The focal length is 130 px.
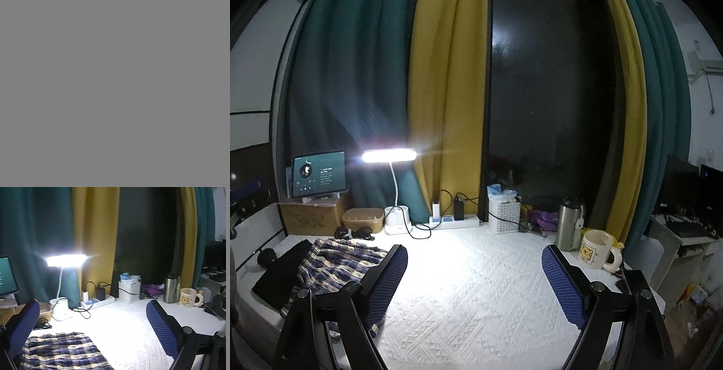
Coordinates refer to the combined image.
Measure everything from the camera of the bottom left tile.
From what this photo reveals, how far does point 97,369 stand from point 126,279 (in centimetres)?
49.8

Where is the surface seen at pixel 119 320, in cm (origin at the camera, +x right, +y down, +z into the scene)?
(3.2, 19.1, 59.5)

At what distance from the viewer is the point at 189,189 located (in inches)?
29.93

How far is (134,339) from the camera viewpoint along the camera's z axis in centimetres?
46.6

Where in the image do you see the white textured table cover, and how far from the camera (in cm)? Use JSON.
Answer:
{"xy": [138, 337], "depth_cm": 47.4}

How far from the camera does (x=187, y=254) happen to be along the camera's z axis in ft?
3.029

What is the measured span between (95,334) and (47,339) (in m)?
0.199

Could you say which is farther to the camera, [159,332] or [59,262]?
[59,262]

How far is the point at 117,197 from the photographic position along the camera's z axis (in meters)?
0.576

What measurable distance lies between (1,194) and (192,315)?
1040 millimetres

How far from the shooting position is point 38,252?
1.651 ft

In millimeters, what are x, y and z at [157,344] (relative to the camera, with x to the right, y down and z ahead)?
(167, 241, 429)

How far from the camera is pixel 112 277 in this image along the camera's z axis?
0.784m

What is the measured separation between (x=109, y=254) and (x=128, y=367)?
537 millimetres

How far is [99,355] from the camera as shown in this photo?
14.06 inches

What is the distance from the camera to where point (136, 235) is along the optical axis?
868mm

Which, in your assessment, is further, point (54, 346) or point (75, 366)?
point (54, 346)
